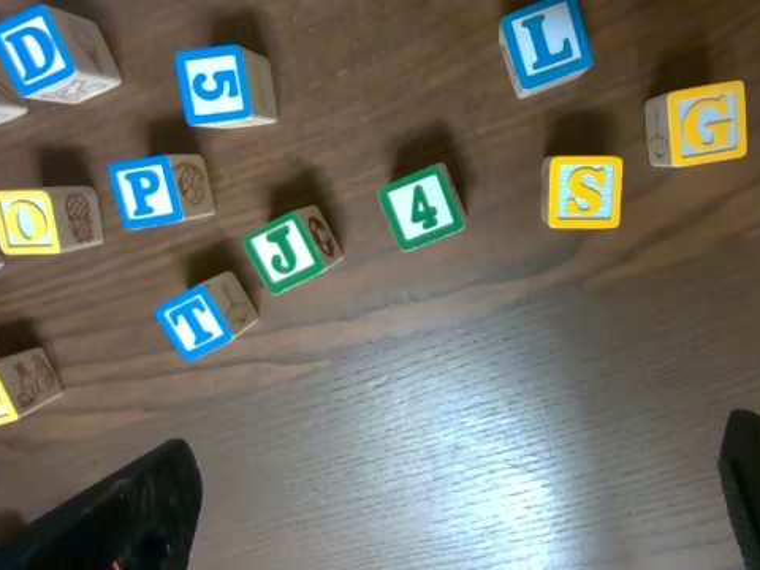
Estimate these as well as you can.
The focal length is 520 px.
Question: After giving the photo a quarter turn to the left, is the gripper above or below the yellow cube seen at (x=695, y=117)?
Answer: below

Question: Cropping away the lower part of the picture bit by bit, which of the yellow cube seen at (x=695, y=117) or the yellow block seen at (x=21, y=206) is the last to remain?
Answer: the yellow cube

Question: Taking horizontal pixel position as a number rising toward the right, does the yellow cube seen at (x=695, y=117) score higher than the small wooden cube seen at (x=2, y=393)?
Answer: yes

